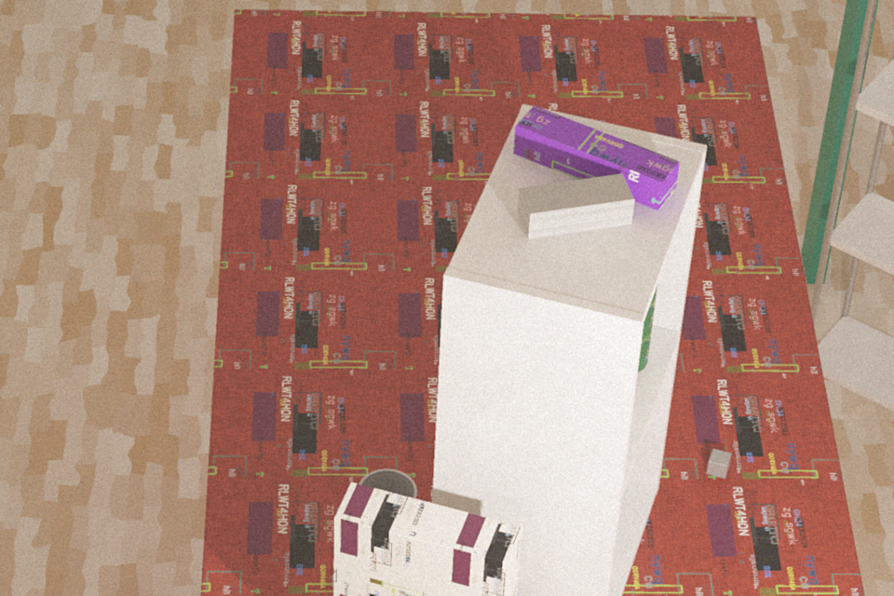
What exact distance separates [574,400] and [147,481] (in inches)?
72.00

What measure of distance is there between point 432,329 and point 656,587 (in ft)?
1.692

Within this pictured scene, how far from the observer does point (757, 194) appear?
11.826 ft

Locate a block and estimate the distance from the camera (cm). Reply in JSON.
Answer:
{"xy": [575, 206], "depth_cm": 266.4}

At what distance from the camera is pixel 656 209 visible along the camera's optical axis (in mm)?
2719

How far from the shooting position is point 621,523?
123.02 inches

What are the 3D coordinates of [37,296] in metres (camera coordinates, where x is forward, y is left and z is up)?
(4.718, 0.762, 0.003)

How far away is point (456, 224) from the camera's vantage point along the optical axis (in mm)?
3533

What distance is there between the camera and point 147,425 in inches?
176.79

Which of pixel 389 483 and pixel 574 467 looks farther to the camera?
pixel 389 483

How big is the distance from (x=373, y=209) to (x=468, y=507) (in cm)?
78.8

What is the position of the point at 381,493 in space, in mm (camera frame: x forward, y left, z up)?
(2793, 72, -215)

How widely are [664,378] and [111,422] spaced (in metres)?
1.690

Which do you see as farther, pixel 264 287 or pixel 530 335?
pixel 264 287

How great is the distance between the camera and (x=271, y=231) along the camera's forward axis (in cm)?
350.9

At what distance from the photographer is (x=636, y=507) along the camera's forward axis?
3.146 meters

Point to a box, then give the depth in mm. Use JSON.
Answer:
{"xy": [595, 155], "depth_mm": 2719}

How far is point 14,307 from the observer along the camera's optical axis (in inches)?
184.81

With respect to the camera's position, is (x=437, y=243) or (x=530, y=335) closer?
(x=530, y=335)
